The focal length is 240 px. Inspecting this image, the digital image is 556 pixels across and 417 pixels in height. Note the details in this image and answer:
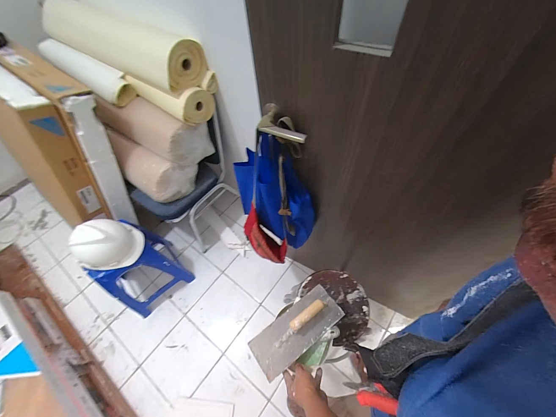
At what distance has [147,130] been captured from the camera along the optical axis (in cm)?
104.2

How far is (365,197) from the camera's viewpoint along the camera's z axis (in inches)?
26.30

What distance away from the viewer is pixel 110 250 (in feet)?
3.06

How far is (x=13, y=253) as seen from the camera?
4.726 ft

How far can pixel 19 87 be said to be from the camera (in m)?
0.80

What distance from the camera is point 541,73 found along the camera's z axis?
32.2 cm

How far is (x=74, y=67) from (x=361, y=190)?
1.37 m

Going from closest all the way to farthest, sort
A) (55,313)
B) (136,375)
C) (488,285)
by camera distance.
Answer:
(488,285), (136,375), (55,313)

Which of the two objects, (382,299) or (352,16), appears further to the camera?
(382,299)

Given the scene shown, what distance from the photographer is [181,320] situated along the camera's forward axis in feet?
4.12

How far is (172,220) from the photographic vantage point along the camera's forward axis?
3.805 feet

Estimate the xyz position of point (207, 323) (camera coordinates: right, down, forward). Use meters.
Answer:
(-0.376, 0.611, 1.255)

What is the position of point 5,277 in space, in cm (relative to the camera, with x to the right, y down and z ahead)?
(-153.7, 39.0, 133.6)

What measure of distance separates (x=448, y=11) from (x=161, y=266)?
1.26 meters

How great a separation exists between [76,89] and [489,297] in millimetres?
1243

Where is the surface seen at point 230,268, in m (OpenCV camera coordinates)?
(-0.279, 0.354, 1.399)

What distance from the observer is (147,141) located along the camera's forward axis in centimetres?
105.3

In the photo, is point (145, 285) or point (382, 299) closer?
point (382, 299)

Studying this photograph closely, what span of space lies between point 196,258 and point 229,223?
0.978 feet

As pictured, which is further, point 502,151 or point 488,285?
point 502,151

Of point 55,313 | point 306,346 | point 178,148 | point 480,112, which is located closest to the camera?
point 480,112

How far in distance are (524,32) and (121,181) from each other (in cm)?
130.5

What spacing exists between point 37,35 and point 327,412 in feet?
5.86
